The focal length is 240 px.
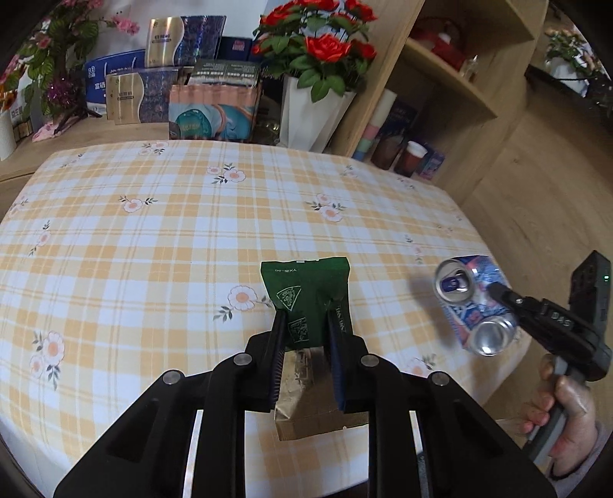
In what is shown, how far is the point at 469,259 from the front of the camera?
0.684 feet

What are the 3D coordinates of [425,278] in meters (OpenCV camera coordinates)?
(0.200, 0.040, 0.355)

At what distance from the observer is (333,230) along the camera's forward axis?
0.357 metres

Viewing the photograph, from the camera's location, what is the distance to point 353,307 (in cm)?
27.9

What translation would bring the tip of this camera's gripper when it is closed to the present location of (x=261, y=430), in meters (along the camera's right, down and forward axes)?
(-0.038, 0.120, 0.033)

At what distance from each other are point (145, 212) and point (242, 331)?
0.708 ft

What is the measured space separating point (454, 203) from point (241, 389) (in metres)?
0.798

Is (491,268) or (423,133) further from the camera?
(423,133)

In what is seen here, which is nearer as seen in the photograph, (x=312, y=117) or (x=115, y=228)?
(x=115, y=228)

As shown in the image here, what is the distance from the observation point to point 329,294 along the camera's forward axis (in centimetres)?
12.8

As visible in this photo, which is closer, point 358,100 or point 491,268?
point 491,268

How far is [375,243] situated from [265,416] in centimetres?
29.6

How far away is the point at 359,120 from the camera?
0.479 meters

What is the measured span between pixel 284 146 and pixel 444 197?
513 millimetres

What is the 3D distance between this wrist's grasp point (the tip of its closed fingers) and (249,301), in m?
0.128

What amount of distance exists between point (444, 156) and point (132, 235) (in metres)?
0.905

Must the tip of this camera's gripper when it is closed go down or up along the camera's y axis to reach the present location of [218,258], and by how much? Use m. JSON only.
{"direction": "up", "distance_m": 0.030}

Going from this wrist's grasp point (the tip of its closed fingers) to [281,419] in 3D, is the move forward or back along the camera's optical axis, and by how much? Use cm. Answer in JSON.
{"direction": "back", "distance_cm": 3.9}

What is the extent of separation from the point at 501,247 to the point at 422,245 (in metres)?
0.459

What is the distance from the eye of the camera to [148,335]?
182mm

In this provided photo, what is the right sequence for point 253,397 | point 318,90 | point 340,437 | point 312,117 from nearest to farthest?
point 253,397, point 340,437, point 318,90, point 312,117

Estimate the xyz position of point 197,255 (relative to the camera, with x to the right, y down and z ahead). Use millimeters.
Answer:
(-126, 1, 257)

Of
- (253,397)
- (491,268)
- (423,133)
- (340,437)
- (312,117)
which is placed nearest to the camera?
(253,397)

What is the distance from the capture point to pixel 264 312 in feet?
0.789

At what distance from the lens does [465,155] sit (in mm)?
604

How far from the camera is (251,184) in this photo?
371 mm

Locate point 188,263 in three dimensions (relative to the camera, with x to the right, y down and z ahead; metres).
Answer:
(-0.133, 0.010, 0.247)
